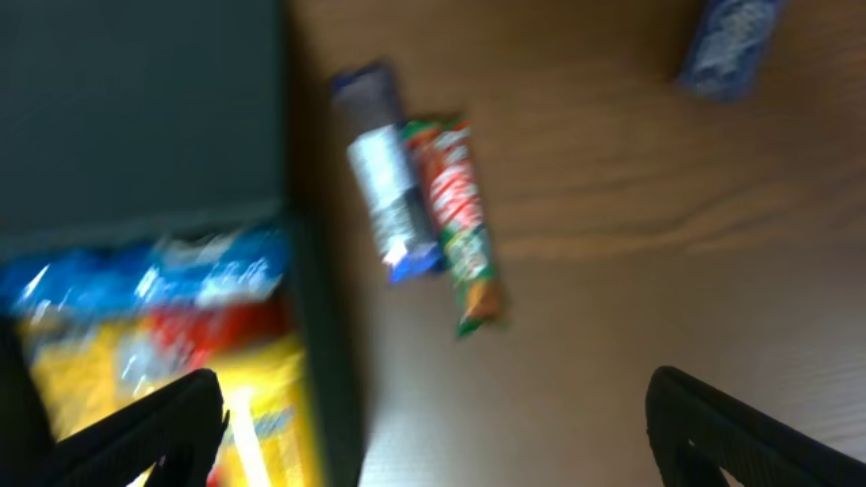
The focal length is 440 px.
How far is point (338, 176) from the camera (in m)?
0.298
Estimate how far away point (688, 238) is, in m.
0.302
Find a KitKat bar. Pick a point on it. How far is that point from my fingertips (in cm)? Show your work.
Where the fingertips would meet: pixel (428, 402), depth ≈ 9.5 cm
KitKat bar: pixel (437, 141), depth ≈ 28.1 cm
Ahead = object depth - fingertip depth = 28.1 - 9.5 = 18.6 cm
Right of the fingertips ≈ 0.6 cm
Down from the fingertips ≈ -9.9 cm
Total distance = √(ahead² + right² + down²) = √(18.6² + 0.6² + (-9.9)²) = 21.1 cm
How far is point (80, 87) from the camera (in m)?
0.257
